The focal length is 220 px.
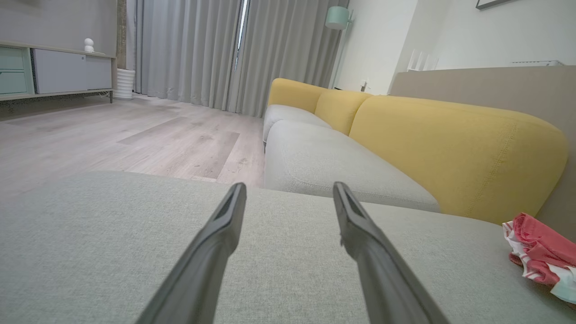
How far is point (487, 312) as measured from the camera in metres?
0.24

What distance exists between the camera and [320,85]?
3591 mm

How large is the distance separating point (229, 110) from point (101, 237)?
3585 millimetres

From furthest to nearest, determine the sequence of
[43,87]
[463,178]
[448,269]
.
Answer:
[43,87] → [463,178] → [448,269]

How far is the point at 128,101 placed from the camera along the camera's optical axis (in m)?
2.66

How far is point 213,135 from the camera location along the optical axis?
2075mm

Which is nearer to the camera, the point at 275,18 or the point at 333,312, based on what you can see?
the point at 333,312

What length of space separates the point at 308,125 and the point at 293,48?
95.99 inches

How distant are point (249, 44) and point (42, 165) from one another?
3021mm

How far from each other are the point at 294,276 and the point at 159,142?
5.470 feet

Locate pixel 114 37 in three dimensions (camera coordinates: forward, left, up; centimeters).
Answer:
(249.3, 204.6, 158.7)

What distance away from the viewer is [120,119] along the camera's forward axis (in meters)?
1.92

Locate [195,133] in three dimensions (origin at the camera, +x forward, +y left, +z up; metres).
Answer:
(2.005, 0.836, 0.347)

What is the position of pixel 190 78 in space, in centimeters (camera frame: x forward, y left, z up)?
(335.8, 149.1, 143.9)

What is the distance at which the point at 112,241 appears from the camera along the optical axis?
23.6 cm

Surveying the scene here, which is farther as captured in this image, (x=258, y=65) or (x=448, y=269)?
(x=258, y=65)

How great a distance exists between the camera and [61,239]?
0.23 metres

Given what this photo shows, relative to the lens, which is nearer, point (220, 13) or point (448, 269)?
point (448, 269)

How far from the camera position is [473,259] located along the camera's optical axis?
0.34m

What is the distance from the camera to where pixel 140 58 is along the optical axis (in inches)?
124.47

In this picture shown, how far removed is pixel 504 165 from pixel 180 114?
2793 mm

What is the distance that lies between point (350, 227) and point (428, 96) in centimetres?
162.8

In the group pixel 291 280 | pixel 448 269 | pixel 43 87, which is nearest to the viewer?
pixel 291 280
